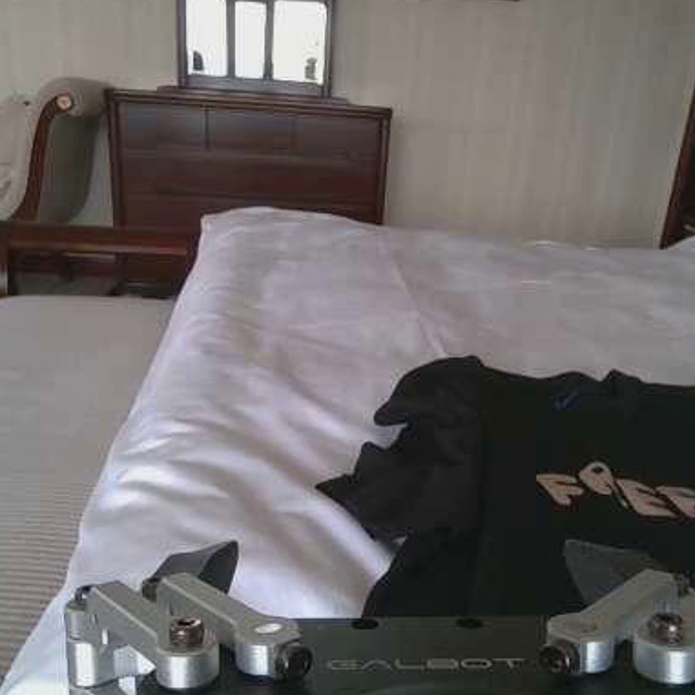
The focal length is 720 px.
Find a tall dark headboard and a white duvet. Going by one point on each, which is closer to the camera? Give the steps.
Tall dark headboard: at (192, 154), depth ≈ 297.9 cm
White duvet: at (307, 312), depth ≈ 97.9 cm
Comparison: 97.9 < 297.9
Closer: white duvet
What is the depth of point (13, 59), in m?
3.207
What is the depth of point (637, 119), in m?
3.605
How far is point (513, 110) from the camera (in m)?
3.527
